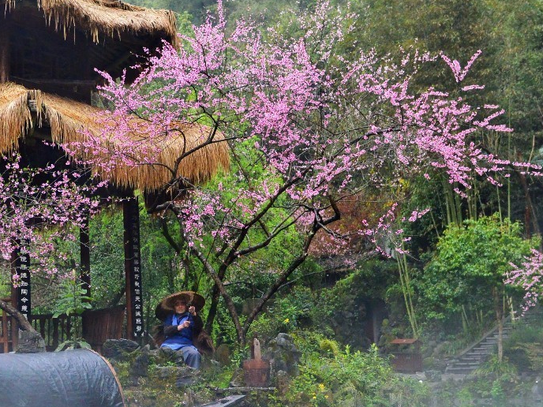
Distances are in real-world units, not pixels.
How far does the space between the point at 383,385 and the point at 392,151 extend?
2.65 metres

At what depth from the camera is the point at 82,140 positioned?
8.91 meters

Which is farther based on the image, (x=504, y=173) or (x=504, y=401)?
(x=504, y=173)

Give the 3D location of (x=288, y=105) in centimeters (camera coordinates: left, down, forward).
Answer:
(-19, -111, 954)

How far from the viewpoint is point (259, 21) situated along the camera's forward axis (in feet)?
78.5

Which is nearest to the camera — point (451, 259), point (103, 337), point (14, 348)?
point (14, 348)

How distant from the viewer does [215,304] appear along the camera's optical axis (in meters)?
9.98

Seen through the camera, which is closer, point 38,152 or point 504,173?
point 38,152

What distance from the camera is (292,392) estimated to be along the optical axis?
8659 mm

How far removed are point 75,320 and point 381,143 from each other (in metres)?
4.73

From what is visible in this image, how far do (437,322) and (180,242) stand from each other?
5.35 m

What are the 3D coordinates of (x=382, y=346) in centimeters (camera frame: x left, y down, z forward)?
(-195, 253, 1473)

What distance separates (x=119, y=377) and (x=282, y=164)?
297 centimetres

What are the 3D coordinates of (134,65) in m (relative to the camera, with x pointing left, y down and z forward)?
(1.75, -1.77, 10.60)

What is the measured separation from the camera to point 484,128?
14152mm

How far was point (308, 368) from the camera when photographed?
8.86 metres

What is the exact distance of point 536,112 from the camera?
46.2 ft

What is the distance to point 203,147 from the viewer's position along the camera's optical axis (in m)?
9.48

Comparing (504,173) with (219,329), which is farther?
(504,173)

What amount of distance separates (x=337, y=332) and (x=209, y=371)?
22.3 feet

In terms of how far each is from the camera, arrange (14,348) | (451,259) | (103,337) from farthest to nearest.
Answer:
(451,259) > (103,337) > (14,348)

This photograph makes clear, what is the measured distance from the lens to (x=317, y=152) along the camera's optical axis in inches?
379

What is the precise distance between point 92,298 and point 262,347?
10.6 ft
